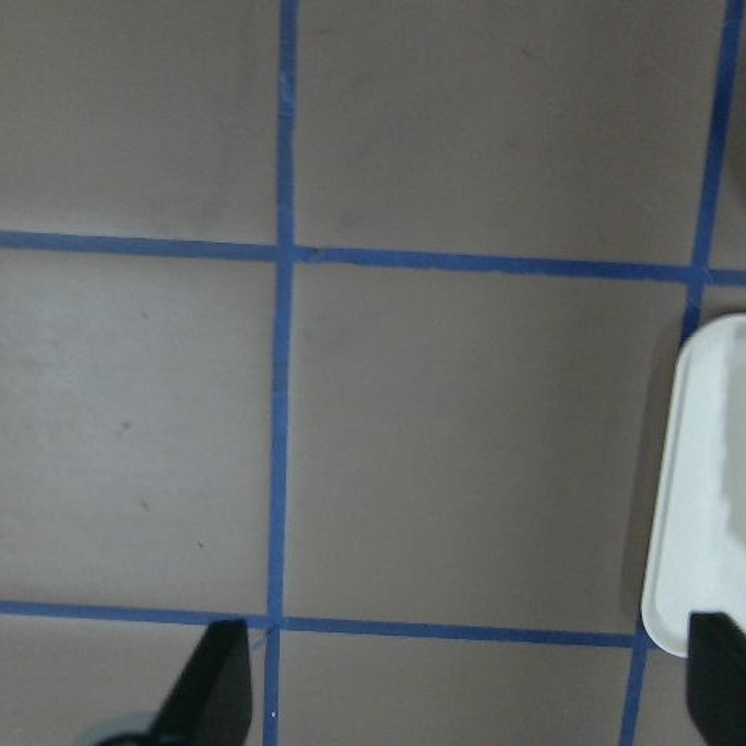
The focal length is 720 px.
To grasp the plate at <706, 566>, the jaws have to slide right.
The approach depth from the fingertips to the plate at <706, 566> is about 28.6 centimetres.
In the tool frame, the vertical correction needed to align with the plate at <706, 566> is 9.2 centimetres down.
